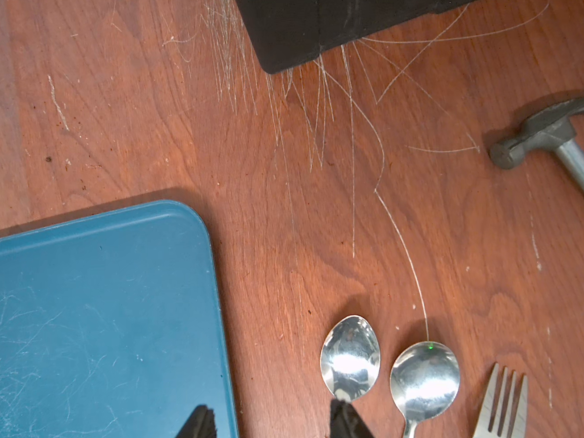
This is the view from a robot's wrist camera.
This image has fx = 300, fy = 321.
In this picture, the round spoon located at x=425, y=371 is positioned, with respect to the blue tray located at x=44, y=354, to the right.
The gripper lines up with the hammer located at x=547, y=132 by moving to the right.
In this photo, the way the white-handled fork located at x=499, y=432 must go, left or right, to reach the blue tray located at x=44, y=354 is left.
